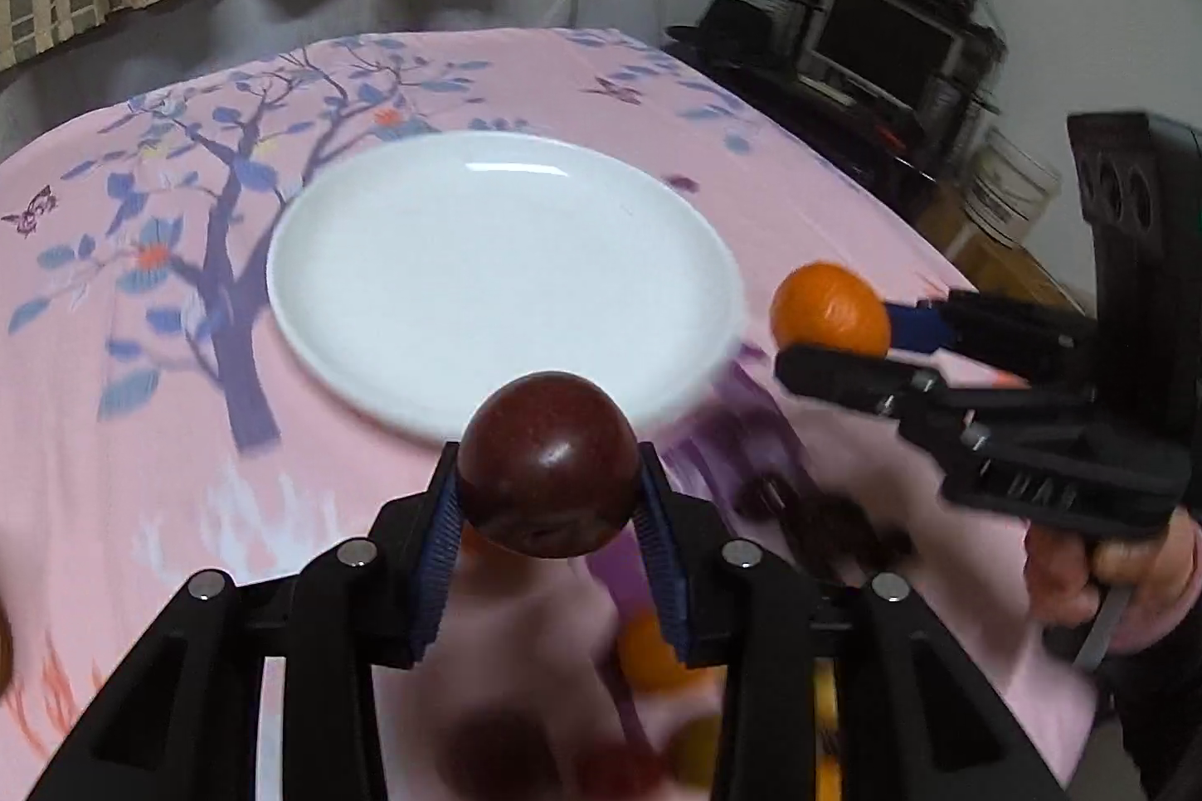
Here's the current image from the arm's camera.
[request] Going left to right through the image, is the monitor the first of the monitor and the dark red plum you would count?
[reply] no
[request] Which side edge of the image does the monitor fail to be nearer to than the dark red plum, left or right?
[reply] left
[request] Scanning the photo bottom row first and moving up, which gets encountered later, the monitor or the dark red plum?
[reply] the monitor
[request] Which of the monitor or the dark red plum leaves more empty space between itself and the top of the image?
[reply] the dark red plum
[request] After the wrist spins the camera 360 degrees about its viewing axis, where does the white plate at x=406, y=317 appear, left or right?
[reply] left
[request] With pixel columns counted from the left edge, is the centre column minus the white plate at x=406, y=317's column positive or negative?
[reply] positive
